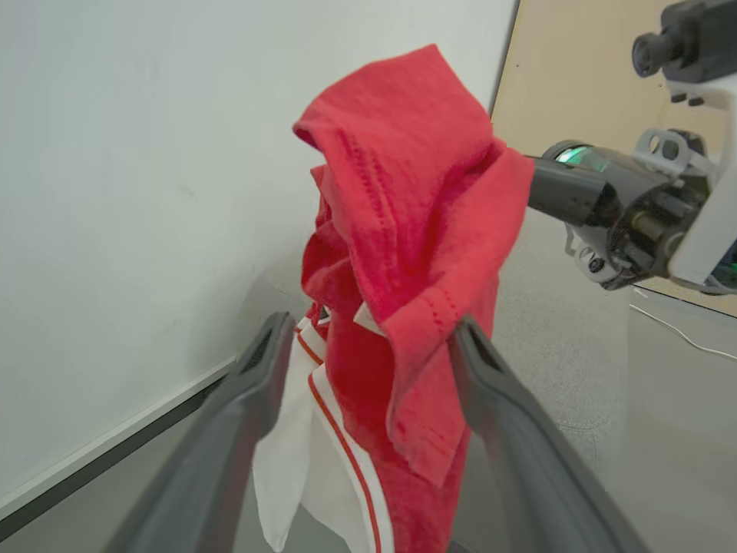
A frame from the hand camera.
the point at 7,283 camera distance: 41 cm.
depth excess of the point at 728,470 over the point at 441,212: 63 cm.
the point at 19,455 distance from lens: 47 cm.
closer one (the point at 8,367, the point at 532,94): The point at 8,367.
